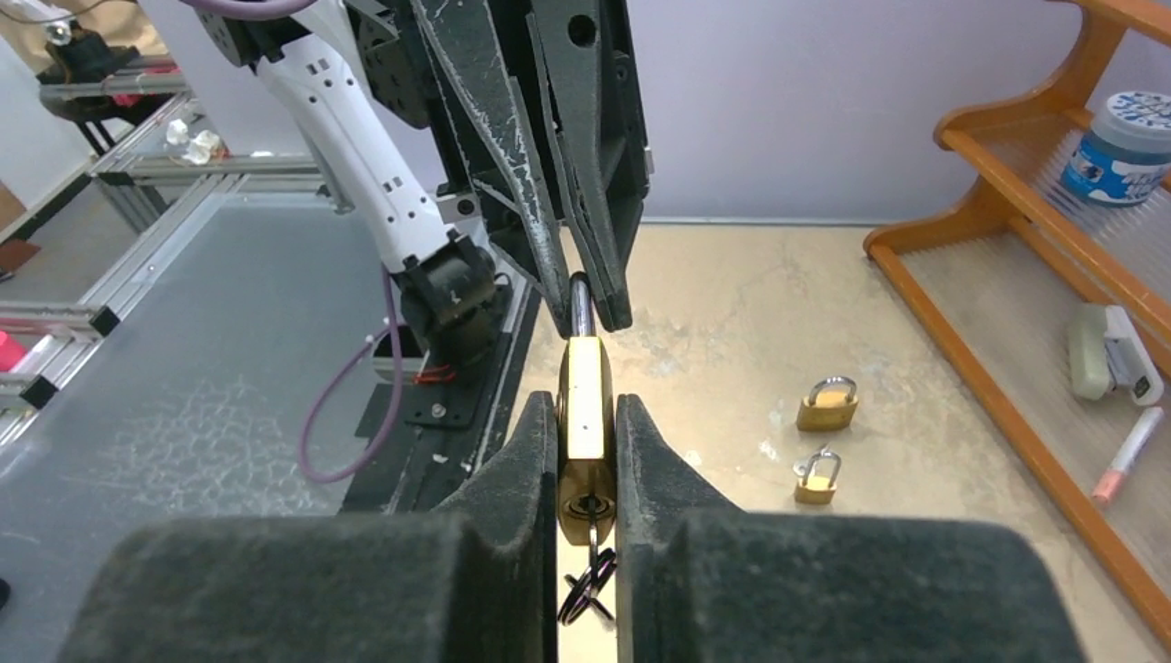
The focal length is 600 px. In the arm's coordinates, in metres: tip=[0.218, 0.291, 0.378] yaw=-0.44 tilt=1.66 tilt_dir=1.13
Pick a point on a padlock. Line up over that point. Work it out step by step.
Padlock: pixel (831, 404)
Spot straight below the gripper: (590, 402)
Offset right in the image ≈ 0.176 m
Offset up in the image ≈ 0.232 m
Image right, in the arm's axes = (cos(yaw), sin(yaw)) = (cos(-0.44), sin(-0.44)) = (0.905, -0.426)
Image up, in the arm's axes = (-sin(yaw), cos(yaw)) = (0.426, 0.905)
Move = offset right × image right + offset up × image up = 0.176 × (0.905, -0.426) + 0.232 × (0.426, 0.905) = (0.258, 0.135) m
New position = tip + move = (0.218, 0.291) + (0.258, 0.135) = (0.476, 0.426) m
Length of the move = √(0.258² + 0.135²) = 0.291 m
Already lined up (within 0.02 m)? 0.291 ≥ 0.02, so no
